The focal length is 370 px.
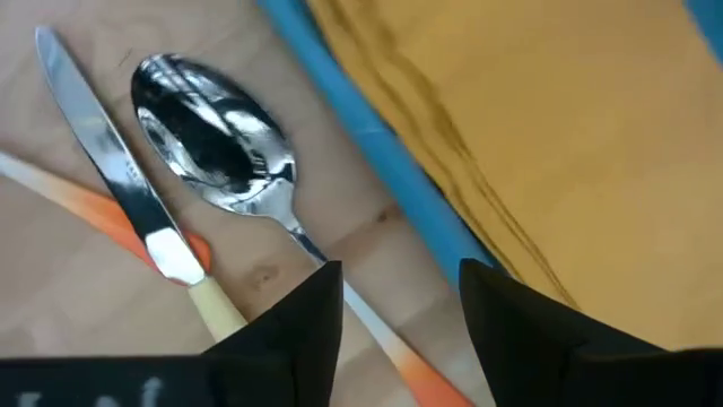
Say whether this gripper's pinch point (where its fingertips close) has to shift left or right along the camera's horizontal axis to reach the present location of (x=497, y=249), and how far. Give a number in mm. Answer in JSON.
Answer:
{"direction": "right", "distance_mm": 50}

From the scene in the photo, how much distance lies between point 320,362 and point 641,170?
16.8 centimetres

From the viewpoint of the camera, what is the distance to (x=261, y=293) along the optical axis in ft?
0.577

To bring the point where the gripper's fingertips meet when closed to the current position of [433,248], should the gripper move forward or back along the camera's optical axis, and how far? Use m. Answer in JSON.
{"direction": "forward", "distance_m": 0.057}

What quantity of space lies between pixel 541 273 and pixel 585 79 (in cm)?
8.7

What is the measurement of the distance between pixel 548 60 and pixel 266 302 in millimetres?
168

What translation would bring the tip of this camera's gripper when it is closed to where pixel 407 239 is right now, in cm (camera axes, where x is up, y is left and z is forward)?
(0.5, -1.0, 6.2)

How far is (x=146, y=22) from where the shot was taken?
0.148 metres

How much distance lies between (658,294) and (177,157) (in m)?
0.227

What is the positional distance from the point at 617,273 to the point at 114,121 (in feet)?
0.770

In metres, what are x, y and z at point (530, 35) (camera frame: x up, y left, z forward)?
(0.072, -0.070, 0.152)

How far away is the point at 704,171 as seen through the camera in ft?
0.540

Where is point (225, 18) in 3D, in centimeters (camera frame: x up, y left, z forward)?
(7.7, 5.6, 14.7)

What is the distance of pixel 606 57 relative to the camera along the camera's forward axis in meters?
0.156

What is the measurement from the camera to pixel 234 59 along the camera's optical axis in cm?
15.1

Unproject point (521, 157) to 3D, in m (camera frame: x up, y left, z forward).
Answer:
(0.022, -0.069, 0.160)

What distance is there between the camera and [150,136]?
0.495 feet

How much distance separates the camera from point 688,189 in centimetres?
16.6

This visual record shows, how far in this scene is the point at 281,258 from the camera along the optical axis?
0.172m

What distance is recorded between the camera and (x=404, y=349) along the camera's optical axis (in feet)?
0.600

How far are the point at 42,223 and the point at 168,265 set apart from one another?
0.228ft

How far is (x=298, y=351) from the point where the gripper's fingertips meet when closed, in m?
0.053
